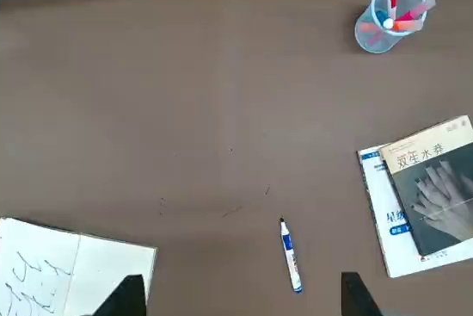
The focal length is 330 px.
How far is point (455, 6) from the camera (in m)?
0.623
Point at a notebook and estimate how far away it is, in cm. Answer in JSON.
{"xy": [65, 281], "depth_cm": 59.1}
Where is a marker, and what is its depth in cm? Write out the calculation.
Position in the image: (289, 255)
Edges: (281, 218), (298, 293)
Span in the image = √((298 - 281)² + (293 - 218)²) = 77 px
True span ≈ 14.0 cm
Distance from the camera = focal length · true span / span in the image = 330 · 14.0 / 77 = 60.0 cm
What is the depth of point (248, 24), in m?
0.620
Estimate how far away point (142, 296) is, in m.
0.140
